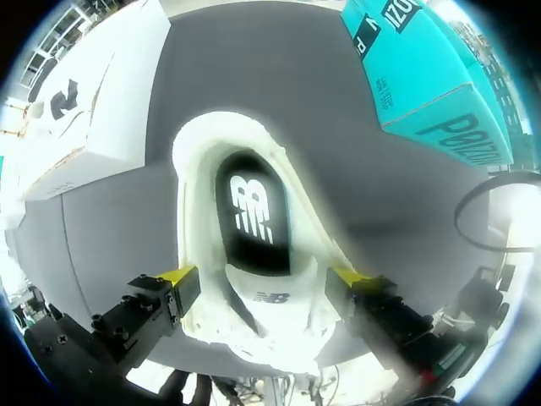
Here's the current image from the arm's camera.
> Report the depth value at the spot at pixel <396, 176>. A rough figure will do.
194 mm.
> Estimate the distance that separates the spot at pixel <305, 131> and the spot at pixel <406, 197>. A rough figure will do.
172 mm.
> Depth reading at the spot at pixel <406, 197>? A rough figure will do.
196 mm.
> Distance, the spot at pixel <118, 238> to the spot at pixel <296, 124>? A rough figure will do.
277 mm.
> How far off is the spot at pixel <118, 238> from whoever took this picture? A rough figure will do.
185 mm.
